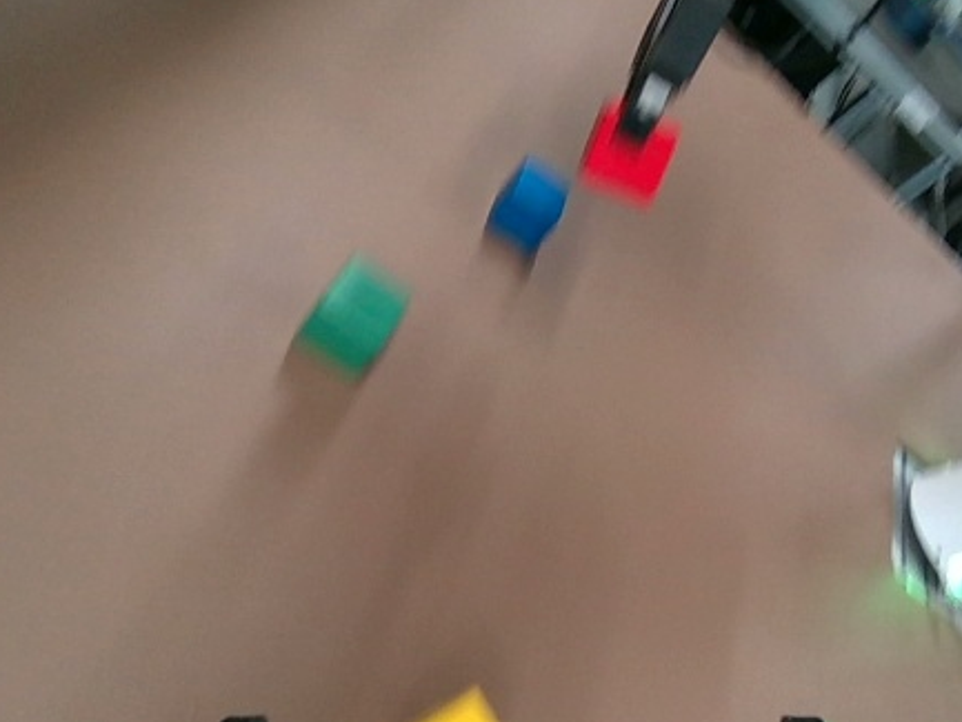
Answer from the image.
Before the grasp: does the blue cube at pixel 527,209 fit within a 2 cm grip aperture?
no
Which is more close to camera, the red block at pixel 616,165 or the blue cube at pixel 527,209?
red block
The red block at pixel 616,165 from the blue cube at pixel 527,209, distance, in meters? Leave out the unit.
0.168
